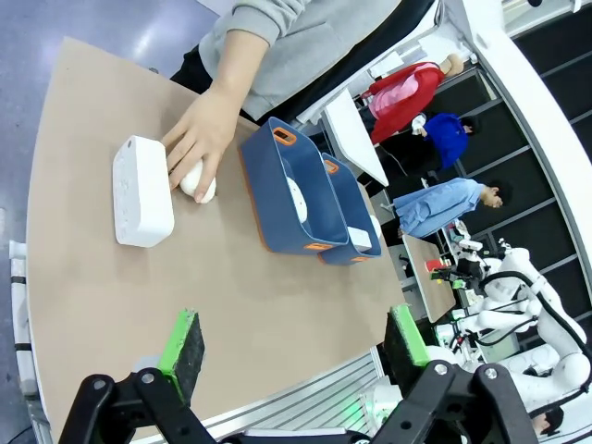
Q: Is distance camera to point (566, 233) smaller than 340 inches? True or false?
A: true
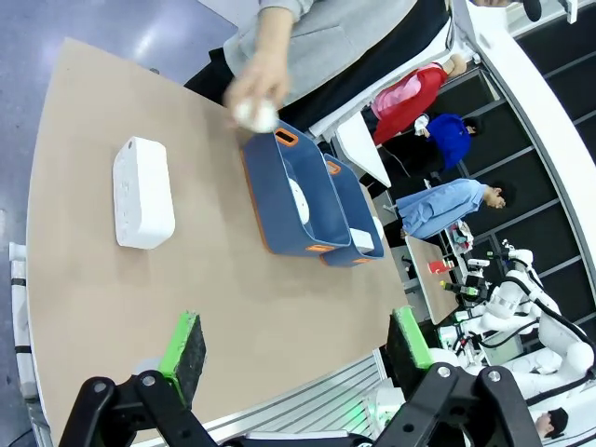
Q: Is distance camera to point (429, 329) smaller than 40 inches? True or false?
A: false
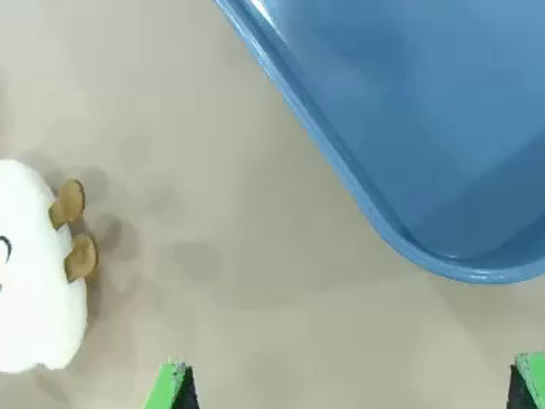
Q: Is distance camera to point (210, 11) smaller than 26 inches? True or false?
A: true
